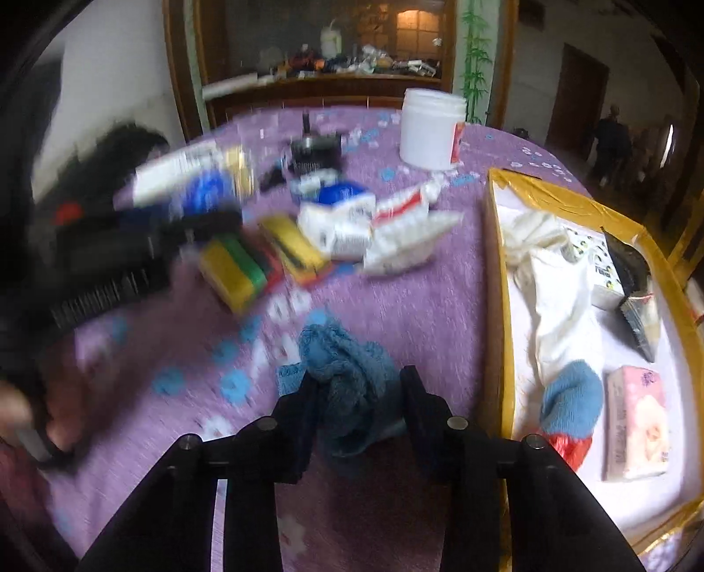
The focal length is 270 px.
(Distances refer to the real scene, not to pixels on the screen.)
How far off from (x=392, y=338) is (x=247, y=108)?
143.5 cm

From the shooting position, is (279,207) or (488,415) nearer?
(488,415)

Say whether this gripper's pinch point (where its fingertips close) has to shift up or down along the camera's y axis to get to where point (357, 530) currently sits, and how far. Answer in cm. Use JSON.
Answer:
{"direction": "down", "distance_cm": 6.8}

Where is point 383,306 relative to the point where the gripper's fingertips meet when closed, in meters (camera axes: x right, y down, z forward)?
(0.015, -0.034, 0.050)

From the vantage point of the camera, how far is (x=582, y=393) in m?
0.090

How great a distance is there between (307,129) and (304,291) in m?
0.197

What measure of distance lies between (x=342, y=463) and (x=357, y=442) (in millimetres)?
23

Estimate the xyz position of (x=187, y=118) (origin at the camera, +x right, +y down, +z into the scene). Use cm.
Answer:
(-104.6, -112.6, 111.0)

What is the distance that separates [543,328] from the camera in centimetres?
14.5

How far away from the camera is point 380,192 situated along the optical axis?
0.271 m

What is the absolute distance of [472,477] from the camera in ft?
0.175

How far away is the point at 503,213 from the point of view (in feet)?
0.793

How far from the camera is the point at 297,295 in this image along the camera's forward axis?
188 mm

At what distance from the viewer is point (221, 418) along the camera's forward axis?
130mm

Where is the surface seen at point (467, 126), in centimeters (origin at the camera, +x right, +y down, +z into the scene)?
(25.5, -41.6, 50.1)

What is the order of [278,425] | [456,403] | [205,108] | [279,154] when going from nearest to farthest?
[278,425] → [456,403] → [279,154] → [205,108]

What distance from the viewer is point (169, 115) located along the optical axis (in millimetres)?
1080

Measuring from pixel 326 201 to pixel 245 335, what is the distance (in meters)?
0.133

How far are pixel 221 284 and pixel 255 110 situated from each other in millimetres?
1333

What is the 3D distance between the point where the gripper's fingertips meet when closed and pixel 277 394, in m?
0.050

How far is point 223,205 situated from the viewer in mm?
118

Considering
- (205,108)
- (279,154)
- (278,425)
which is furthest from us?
(205,108)

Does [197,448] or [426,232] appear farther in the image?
[426,232]

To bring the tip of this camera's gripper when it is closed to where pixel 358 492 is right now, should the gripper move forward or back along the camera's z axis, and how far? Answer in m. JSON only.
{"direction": "back", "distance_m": 0.024}

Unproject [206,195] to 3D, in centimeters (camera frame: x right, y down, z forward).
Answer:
(-7.7, -5.4, 11.3)

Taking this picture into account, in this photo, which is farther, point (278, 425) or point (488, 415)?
point (488, 415)

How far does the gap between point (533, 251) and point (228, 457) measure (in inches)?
7.80
